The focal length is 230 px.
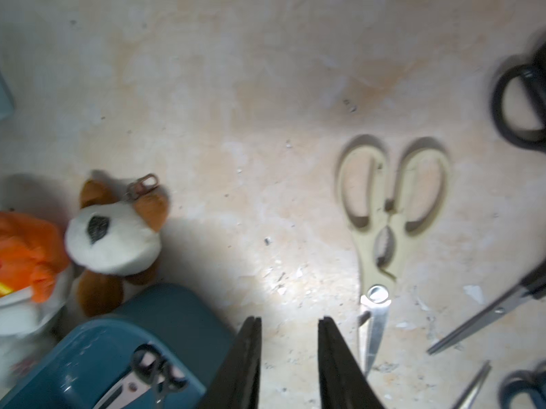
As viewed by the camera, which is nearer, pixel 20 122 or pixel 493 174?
pixel 493 174

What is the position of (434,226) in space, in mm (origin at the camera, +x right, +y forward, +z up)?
(128, 177, -16)

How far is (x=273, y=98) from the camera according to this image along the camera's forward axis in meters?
0.176

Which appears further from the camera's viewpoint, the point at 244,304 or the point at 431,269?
the point at 244,304

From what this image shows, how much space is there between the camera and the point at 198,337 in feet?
0.623

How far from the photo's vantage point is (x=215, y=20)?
0.558ft

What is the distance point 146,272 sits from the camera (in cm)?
20.7

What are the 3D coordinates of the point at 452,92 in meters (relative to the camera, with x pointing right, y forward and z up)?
(0.127, 0.157, 0.074)

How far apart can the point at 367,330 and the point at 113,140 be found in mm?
273

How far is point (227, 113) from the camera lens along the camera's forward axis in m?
0.183

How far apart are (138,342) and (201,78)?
0.808 feet

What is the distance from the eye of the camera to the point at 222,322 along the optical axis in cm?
22.5

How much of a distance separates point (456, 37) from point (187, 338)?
10.98 inches

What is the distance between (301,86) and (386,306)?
0.185m

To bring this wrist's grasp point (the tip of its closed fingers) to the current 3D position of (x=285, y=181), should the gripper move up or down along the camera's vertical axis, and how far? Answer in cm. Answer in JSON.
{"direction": "up", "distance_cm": 6.7}

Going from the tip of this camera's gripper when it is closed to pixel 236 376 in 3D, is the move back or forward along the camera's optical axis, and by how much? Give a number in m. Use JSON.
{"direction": "back", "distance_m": 0.029}

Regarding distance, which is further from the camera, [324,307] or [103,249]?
[324,307]

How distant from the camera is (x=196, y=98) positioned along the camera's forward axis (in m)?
0.184

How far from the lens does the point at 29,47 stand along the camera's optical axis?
0.197m

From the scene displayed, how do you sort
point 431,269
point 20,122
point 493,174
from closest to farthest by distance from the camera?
1. point 493,174
2. point 431,269
3. point 20,122

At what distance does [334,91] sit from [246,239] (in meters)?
0.131

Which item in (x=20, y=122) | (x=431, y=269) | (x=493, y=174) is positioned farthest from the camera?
(x=20, y=122)

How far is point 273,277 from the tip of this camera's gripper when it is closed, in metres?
0.113

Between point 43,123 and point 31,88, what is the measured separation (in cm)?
2.7

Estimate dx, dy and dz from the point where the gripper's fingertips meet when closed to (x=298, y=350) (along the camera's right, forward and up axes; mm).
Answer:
(21, 125, -81)

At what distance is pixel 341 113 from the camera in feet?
0.560

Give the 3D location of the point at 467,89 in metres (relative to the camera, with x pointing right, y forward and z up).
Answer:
(0.136, 0.155, 0.075)
